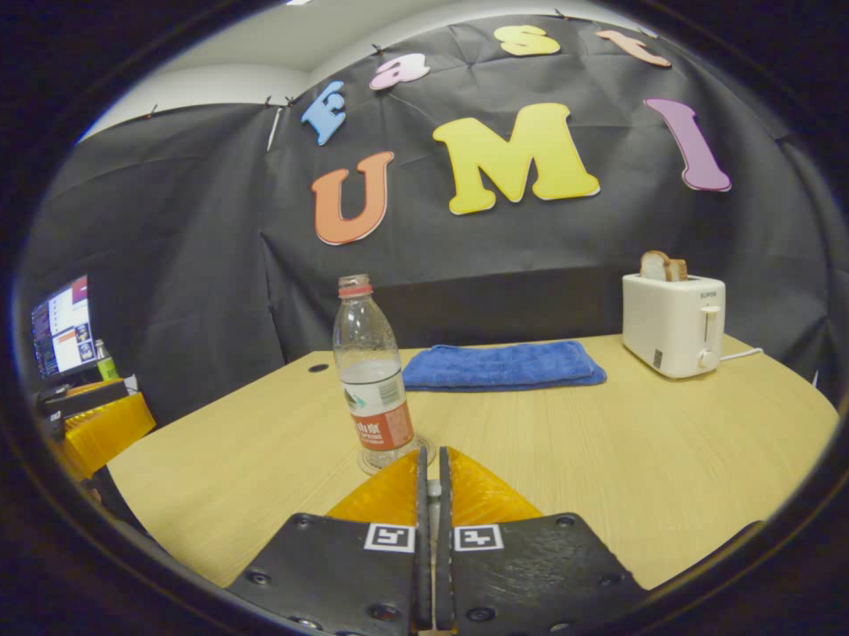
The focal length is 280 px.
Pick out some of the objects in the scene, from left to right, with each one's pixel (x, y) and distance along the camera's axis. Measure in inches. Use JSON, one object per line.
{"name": "orange letter U", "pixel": [331, 227], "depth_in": 30.2}
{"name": "clear plastic bottle", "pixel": [368, 360], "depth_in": 9.9}
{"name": "blue towel", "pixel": [521, 367], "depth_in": 18.6}
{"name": "yellow letter M", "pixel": [540, 134], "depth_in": 18.4}
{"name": "bread slice", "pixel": [654, 264], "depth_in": 14.9}

